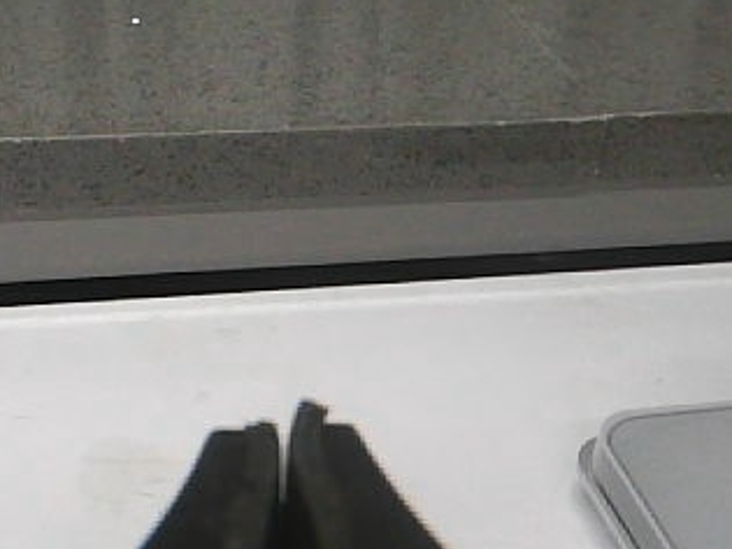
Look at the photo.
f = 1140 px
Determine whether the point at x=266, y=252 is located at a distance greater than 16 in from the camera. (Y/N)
Y
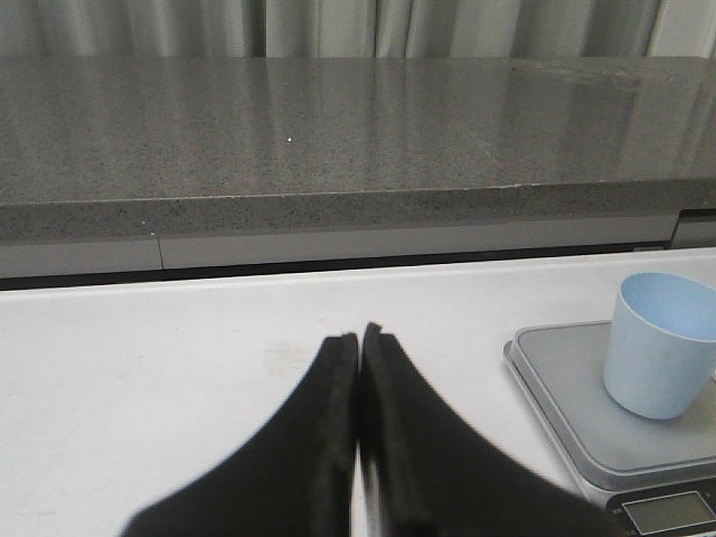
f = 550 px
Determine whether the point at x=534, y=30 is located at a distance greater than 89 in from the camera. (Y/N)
N
